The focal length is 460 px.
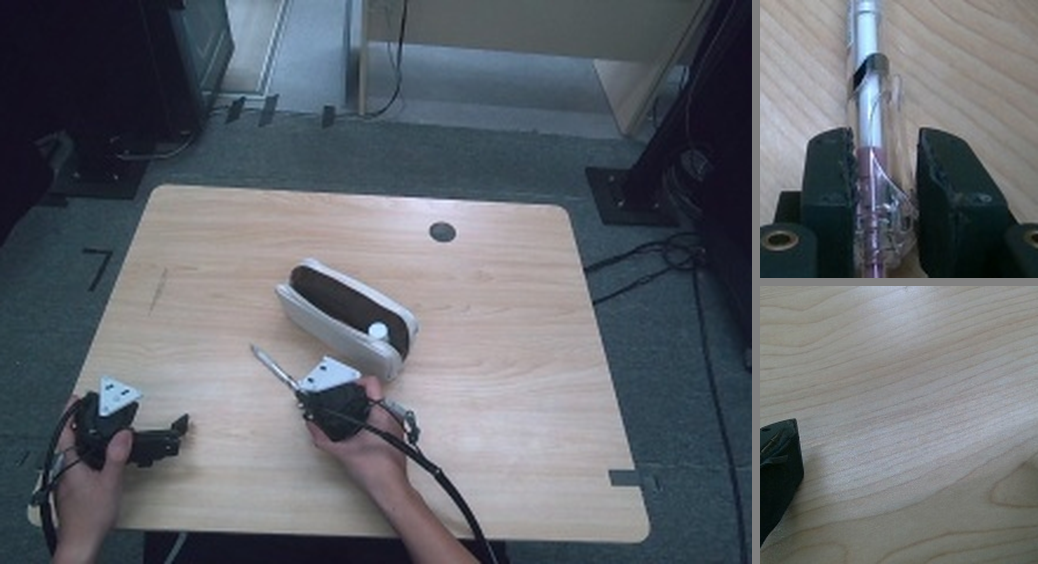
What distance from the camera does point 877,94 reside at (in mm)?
102

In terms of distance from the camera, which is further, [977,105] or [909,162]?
[977,105]

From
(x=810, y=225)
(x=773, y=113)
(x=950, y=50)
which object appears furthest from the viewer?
(x=950, y=50)

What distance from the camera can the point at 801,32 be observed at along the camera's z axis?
0.137 meters

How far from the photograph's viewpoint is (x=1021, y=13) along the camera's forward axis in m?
0.154

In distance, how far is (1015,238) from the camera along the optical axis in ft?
0.246

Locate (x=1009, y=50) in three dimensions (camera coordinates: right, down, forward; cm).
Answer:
(3.3, -2.7, 14.5)

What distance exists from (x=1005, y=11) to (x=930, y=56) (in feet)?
0.107

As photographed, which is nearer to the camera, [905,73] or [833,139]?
[833,139]

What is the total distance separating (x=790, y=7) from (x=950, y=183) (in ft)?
0.291

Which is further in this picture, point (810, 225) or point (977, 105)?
point (977, 105)

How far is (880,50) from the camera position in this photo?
129 millimetres

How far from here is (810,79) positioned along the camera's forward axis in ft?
0.424

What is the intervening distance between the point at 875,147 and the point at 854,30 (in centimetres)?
5.0

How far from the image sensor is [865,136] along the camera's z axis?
0.321 feet

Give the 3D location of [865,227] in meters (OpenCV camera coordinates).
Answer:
(-0.007, 0.017, 0.090)

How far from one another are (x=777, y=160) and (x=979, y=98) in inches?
2.33

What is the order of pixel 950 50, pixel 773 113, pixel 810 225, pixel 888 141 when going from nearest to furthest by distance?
1. pixel 810 225
2. pixel 888 141
3. pixel 773 113
4. pixel 950 50

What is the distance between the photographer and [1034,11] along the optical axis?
15.6cm

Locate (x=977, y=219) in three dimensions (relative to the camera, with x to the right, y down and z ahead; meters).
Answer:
(0.012, 0.013, 0.077)

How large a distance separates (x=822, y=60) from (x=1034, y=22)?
7.0 centimetres

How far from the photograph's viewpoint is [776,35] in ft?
0.446

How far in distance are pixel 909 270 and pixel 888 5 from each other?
3.58 inches
